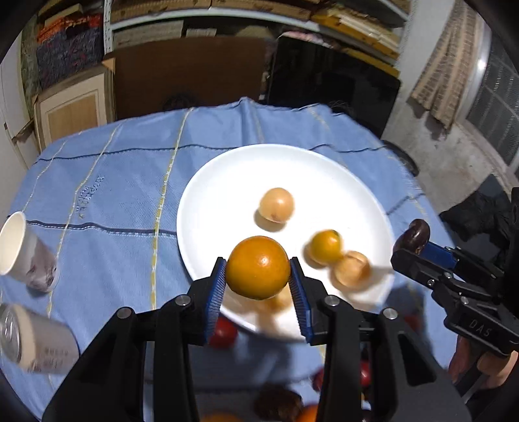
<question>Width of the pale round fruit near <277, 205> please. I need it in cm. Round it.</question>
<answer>4 centimeters</answer>
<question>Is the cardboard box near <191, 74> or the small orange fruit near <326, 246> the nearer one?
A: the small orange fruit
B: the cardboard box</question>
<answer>A: the small orange fruit</answer>
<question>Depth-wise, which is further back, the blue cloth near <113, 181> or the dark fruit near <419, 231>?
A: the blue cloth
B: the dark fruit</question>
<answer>A: the blue cloth</answer>
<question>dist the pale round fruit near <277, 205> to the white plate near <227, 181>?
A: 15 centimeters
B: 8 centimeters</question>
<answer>B: 8 centimeters</answer>
